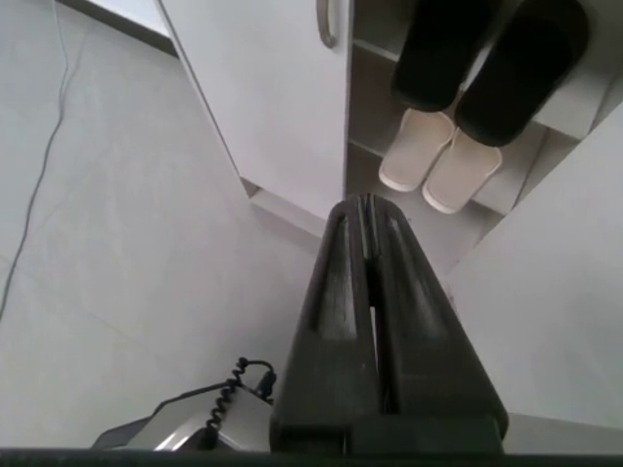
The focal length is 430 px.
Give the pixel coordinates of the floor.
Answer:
(91,260)

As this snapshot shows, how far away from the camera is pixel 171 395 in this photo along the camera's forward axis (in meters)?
0.926

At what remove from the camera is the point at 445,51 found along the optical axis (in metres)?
0.462

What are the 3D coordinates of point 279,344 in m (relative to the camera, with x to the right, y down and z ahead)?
(-0.067, 0.239, 0.919)

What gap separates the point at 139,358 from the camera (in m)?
0.956

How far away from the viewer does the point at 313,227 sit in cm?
95.0

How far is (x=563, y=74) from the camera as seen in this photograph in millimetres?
422

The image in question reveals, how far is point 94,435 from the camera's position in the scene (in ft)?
3.041

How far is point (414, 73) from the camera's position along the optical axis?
1.535 feet

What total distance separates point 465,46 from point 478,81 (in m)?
0.045

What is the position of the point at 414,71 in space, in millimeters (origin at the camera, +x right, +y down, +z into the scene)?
(116, -181, 468)

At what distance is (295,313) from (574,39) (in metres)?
0.701

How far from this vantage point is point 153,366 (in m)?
0.948
